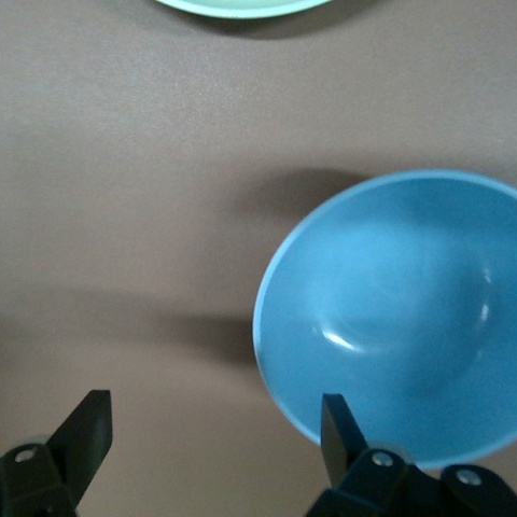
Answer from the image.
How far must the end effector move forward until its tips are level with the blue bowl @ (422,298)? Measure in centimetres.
5.4 centimetres
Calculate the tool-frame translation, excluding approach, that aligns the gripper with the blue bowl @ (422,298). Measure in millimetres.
right 103 millimetres and up 39 millimetres
